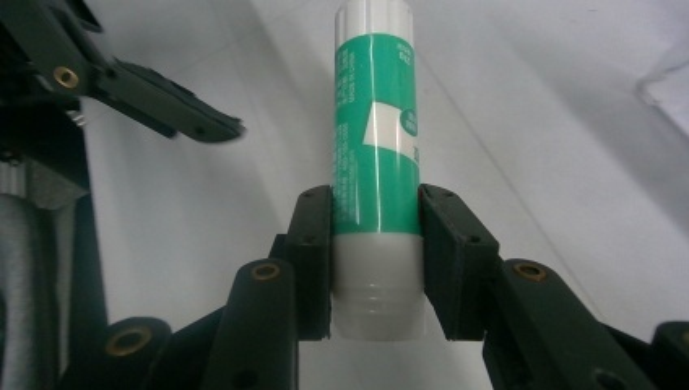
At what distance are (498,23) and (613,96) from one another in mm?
64

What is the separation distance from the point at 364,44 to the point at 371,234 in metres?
0.045

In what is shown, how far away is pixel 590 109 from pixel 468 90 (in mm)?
52

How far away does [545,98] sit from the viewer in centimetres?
15.9

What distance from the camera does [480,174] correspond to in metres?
0.155

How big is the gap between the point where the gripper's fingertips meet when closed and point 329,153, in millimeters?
71

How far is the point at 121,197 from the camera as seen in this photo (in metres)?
0.198

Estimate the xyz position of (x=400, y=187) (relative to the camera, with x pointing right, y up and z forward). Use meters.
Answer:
(0.012, 0.001, 0.078)

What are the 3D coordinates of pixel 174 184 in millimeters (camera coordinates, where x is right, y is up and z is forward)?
(-92, 5, 192)

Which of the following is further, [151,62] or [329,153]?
[151,62]

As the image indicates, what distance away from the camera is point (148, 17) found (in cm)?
24.0

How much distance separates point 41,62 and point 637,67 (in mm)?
217

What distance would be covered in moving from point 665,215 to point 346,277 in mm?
135

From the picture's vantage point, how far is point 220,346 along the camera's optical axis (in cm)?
4.9

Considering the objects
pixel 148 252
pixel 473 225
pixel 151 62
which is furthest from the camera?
pixel 151 62

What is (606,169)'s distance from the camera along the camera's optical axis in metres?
0.143

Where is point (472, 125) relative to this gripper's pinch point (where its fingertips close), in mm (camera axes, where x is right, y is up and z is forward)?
(50, 38, 50)

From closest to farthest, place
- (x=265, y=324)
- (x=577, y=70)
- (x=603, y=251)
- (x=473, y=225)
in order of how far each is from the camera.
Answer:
(x=265, y=324)
(x=473, y=225)
(x=603, y=251)
(x=577, y=70)

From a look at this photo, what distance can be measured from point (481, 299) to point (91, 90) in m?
0.112

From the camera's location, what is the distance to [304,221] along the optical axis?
0.077m

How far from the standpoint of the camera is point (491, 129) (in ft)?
0.526

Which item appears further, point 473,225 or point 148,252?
point 148,252

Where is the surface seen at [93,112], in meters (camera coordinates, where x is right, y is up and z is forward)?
(-0.160, 0.052, 0.224)

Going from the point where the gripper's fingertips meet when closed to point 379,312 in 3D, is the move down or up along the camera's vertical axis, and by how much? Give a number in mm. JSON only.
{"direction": "down", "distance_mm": 18}

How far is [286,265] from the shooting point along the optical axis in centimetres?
6.8

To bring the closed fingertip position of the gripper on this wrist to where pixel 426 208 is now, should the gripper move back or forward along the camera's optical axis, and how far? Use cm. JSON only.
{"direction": "back", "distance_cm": 3.1}
